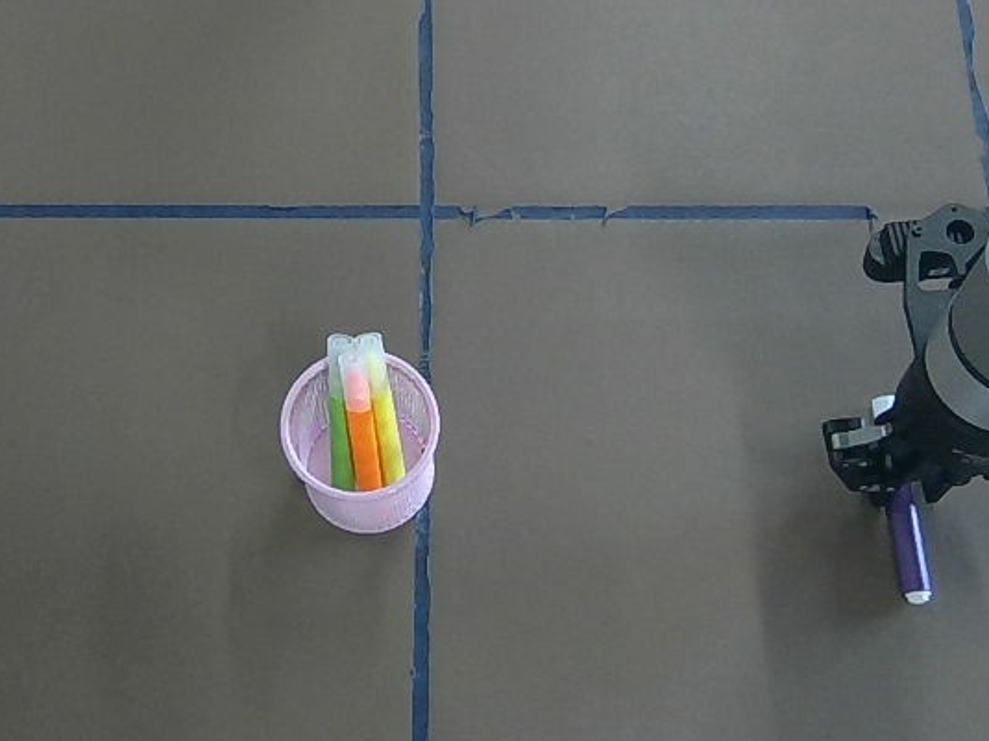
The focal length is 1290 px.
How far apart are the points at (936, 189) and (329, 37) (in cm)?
44.6
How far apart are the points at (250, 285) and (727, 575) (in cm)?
36.8
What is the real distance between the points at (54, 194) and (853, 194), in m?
0.557
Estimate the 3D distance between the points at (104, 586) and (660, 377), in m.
0.381
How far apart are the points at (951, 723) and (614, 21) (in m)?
0.533
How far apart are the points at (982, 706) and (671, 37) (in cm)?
50.3
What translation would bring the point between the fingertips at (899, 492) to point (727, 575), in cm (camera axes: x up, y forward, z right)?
-5.1, -1.4, -11.3
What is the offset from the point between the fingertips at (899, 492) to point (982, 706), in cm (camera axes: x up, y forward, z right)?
-12.7, -3.7, 3.8
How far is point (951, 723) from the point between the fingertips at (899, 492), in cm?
14.3
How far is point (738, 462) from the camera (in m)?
0.837
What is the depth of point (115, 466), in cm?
82.9
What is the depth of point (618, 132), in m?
0.926
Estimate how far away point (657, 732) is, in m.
0.780
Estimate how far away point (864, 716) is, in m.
0.783
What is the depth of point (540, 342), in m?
0.863
